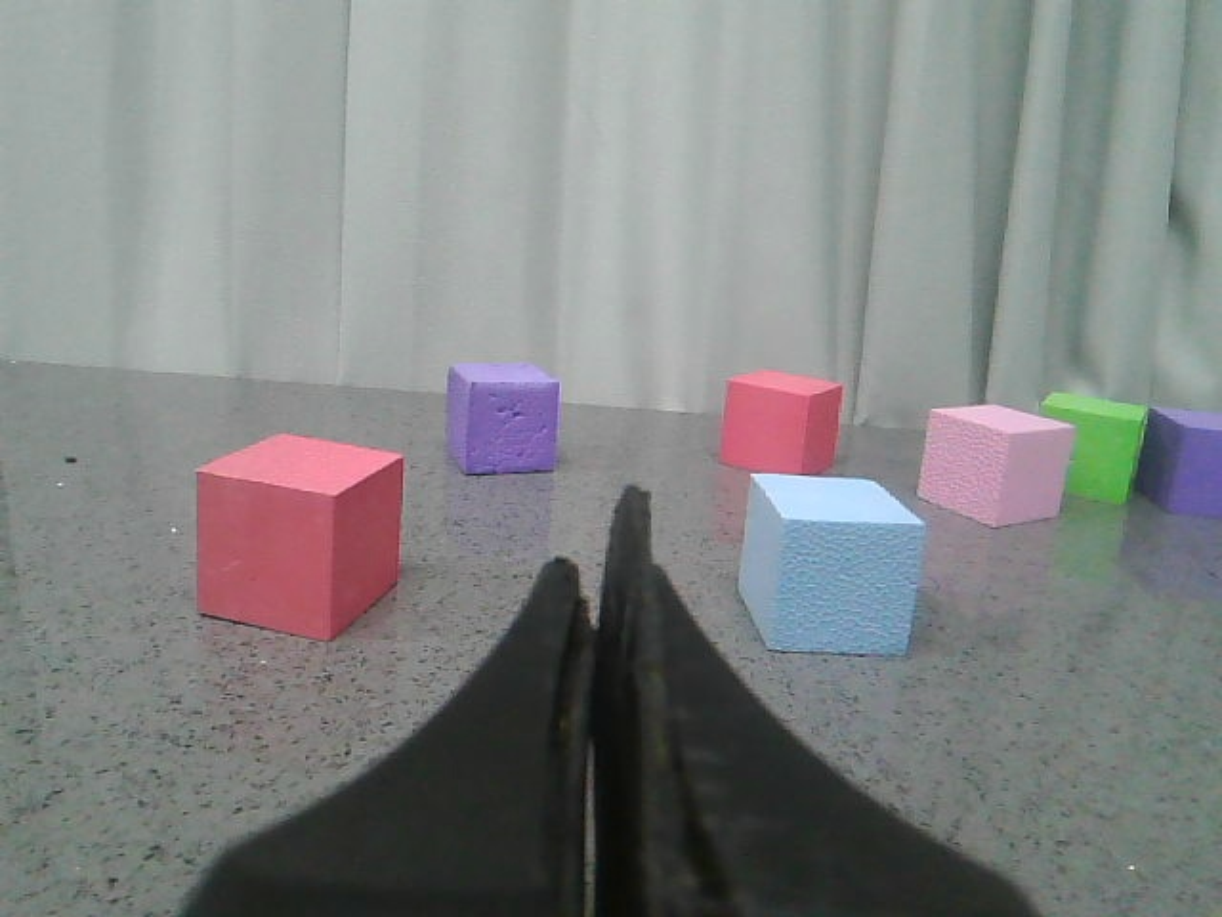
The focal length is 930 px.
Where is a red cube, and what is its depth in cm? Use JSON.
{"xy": [783, 415], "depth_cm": 62.5}
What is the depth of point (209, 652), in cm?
35.5
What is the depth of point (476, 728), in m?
0.073
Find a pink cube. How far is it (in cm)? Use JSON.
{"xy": [298, 514], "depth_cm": 35.9}
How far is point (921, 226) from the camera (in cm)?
76.3
